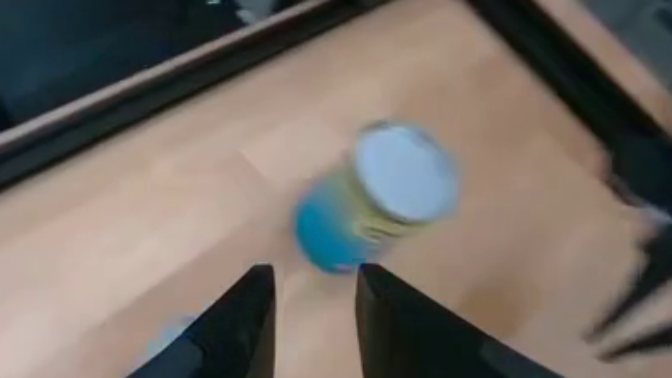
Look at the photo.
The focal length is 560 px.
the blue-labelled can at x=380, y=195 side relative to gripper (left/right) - Right
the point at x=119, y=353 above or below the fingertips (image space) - Below
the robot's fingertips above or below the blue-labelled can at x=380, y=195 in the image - Below
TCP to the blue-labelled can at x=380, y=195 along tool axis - 19 cm
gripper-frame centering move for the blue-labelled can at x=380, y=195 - Right by 6 cm, then down by 5 cm
